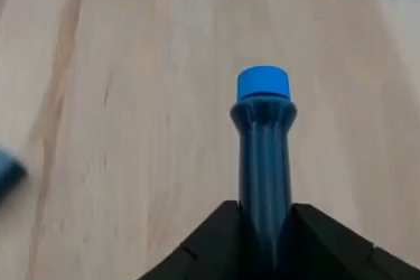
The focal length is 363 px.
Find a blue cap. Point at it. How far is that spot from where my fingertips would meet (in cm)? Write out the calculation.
Where the fingertips would meet: pixel (262, 214), depth ≈ 10.9 cm
Blue cap: pixel (262, 83), depth ≈ 11.1 cm
Forward = object depth - fingertip depth = 11.1 - 10.9 = 0.2 cm
Right of the fingertips ≈ 0.0 cm
Down from the fingertips ≈ -4.0 cm
Total distance = √(forward² + right² + down²) = √(0.2² + 0.0² + (-4.0)²) = 4.0 cm
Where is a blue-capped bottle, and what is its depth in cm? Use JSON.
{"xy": [262, 128], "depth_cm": 10.6}
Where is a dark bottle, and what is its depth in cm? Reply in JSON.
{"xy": [262, 192], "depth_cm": 9.9}
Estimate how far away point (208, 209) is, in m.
0.16
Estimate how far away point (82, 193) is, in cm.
16.5
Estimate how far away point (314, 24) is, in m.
0.22
